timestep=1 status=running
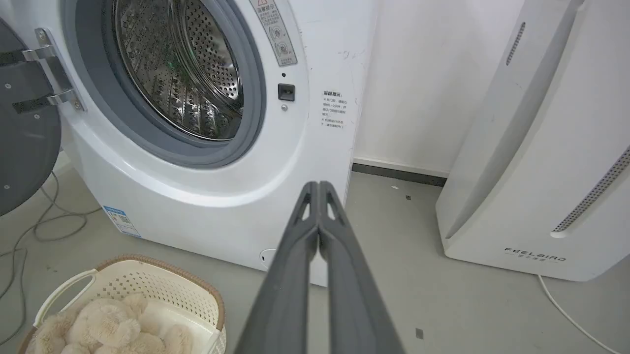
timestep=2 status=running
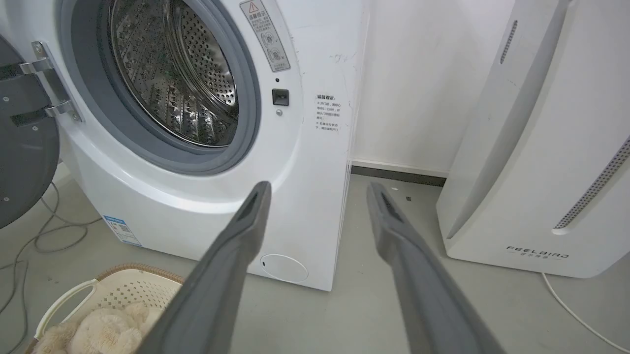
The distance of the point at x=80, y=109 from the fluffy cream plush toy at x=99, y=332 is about 400 millimetres.
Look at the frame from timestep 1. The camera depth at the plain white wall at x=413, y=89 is 761 millimetres.
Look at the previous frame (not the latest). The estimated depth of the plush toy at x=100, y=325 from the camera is 391 millimetres.
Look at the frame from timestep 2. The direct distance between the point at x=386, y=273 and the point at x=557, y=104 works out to 509 millimetres.
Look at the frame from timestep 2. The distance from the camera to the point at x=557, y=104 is 381 millimetres.
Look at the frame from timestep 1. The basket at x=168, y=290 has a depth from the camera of 508 millimetres.
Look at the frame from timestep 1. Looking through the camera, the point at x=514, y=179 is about 470 millimetres away.
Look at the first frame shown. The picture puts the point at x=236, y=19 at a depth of 286 millimetres.
